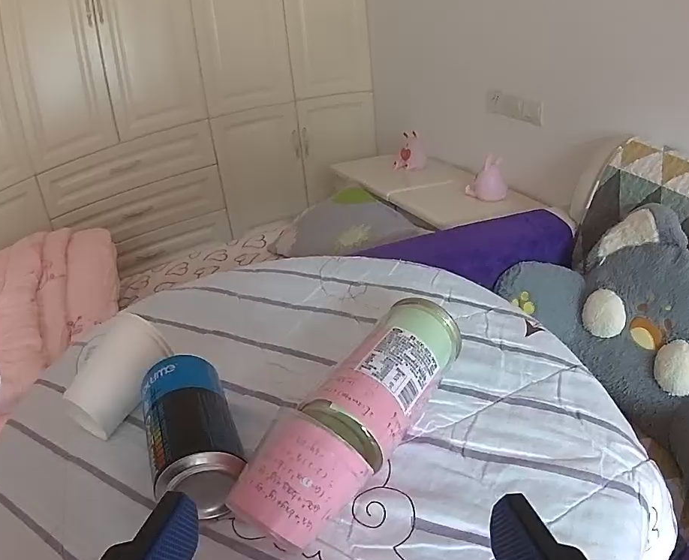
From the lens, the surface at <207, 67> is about 179.2 cm away.
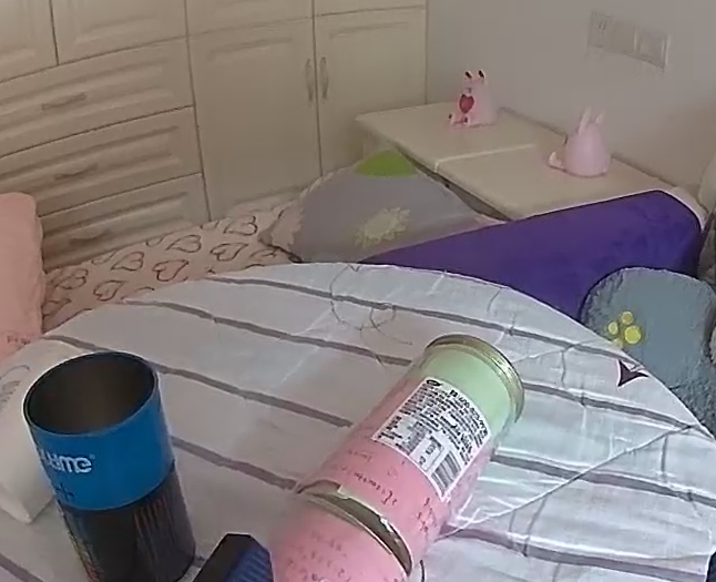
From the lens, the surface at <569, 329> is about 48.3 cm away.
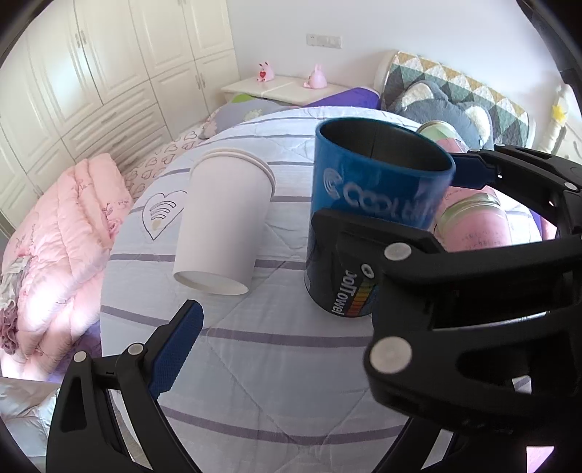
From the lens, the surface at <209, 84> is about 147.8 cm away.
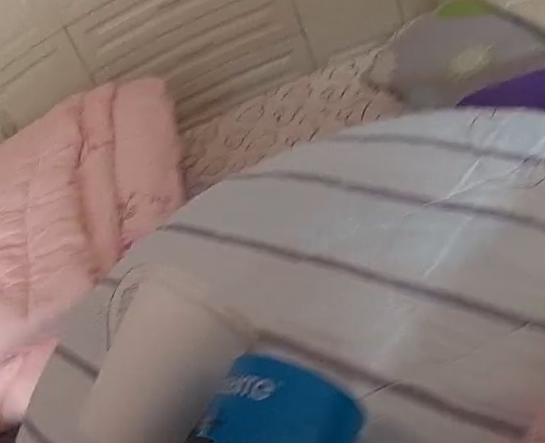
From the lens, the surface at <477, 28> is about 108.6 cm away.
